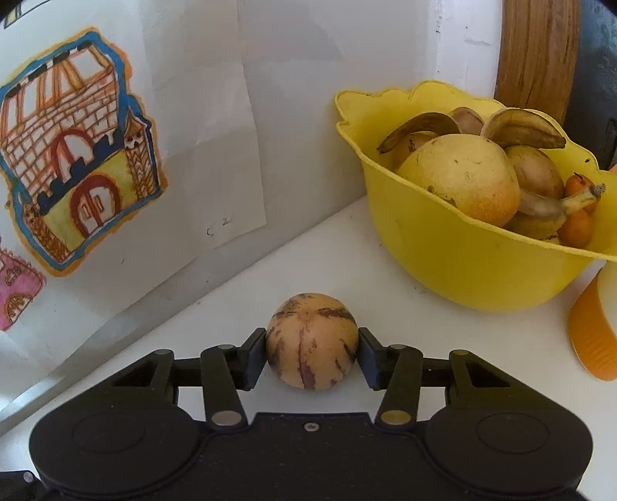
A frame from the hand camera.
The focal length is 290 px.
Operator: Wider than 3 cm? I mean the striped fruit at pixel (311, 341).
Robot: yes
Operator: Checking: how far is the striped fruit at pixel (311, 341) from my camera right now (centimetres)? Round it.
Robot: 12 cm
